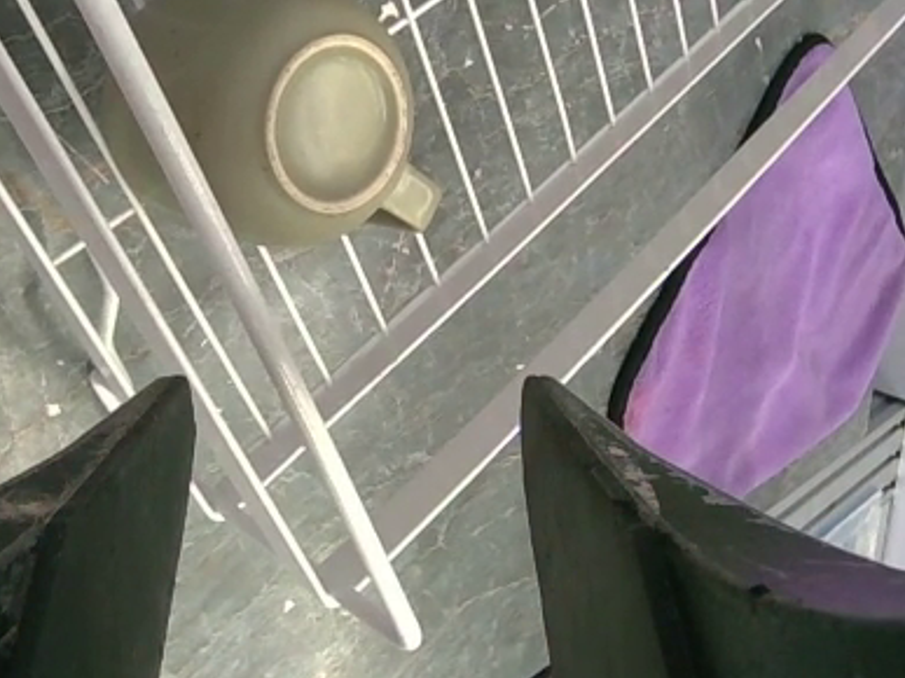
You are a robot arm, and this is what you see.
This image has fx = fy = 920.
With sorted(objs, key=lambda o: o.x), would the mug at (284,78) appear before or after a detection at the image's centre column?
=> before
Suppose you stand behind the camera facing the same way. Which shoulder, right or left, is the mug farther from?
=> right
